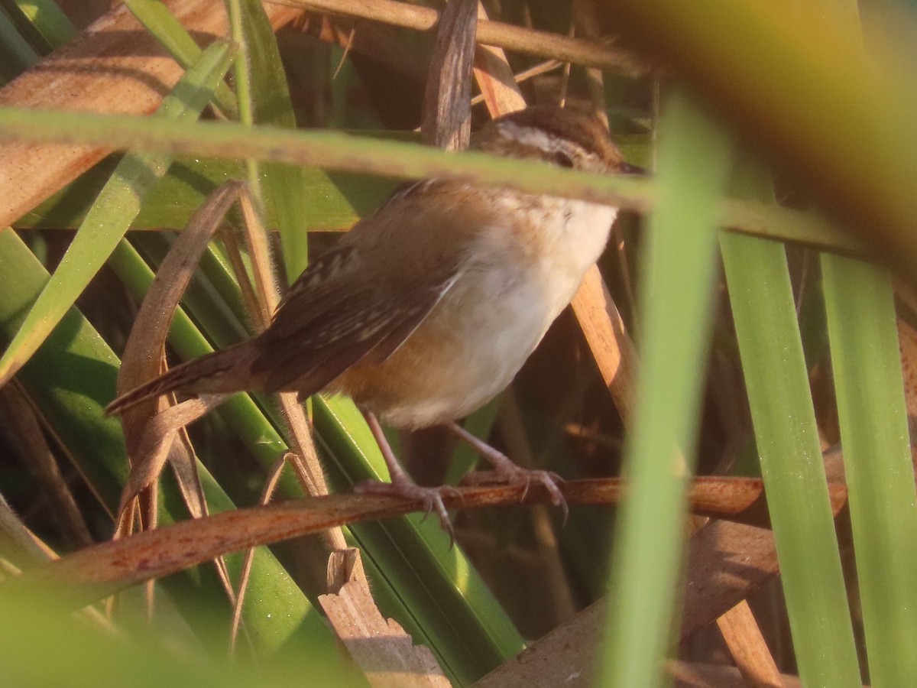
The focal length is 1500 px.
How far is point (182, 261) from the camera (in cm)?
25.3
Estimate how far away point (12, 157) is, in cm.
27.3
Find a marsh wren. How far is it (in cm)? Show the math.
Location: (431, 298)
Edges: (111, 408), (625, 162)
Span in pixels = √((625 − 111)² + (408 − 162)²) = 570 px
Physical span ≈ 10.5 cm
Distance from the camera = focal length × physical span ÷ span in pixels = 1500 × 10.5 ÷ 570 = 27.6 cm
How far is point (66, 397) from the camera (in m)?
0.28
